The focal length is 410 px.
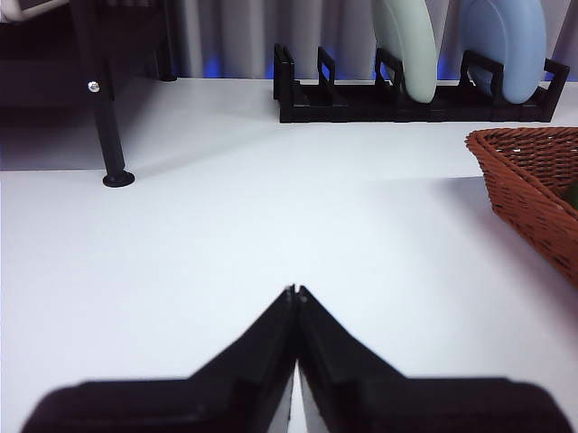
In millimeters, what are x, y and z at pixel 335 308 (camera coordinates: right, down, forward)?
(26, 61, 272)

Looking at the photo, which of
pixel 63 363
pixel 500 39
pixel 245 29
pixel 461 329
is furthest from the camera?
pixel 245 29

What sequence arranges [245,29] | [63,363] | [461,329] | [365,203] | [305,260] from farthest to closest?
[245,29], [365,203], [305,260], [461,329], [63,363]

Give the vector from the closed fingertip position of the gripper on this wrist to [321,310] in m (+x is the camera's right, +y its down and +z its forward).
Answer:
(0.007, -0.002, -0.023)

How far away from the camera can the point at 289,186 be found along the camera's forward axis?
40.6 cm

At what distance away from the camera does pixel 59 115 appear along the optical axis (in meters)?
0.523

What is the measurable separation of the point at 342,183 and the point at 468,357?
8.49 inches

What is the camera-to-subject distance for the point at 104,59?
0.342 m

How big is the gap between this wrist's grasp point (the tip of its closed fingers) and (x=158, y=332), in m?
0.149

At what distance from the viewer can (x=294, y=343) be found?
11.1cm

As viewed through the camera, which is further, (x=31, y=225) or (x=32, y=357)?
(x=31, y=225)

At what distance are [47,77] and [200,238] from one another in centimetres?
17.9

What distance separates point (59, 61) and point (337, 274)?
27.4 centimetres

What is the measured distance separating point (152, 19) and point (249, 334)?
1.841 ft

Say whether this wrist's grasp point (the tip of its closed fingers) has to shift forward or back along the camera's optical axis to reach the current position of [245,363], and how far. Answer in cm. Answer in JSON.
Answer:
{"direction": "back", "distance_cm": 4.9}

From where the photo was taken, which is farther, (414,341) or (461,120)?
(461,120)

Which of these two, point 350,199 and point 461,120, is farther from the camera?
point 461,120

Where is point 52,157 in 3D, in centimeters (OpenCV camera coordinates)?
(-25.4, -6.2, 43.0)

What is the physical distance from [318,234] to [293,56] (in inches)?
20.37

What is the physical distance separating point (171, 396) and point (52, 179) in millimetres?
406

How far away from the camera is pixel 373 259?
1.040 ft

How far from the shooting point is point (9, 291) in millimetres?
270

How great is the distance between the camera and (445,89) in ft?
2.104

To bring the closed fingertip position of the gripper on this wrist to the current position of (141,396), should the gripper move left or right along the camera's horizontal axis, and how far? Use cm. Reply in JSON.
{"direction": "left", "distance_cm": 2.0}

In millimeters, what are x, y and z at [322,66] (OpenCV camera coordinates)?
(41, -230, 625)

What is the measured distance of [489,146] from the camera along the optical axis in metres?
0.345

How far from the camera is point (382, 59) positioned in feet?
1.989
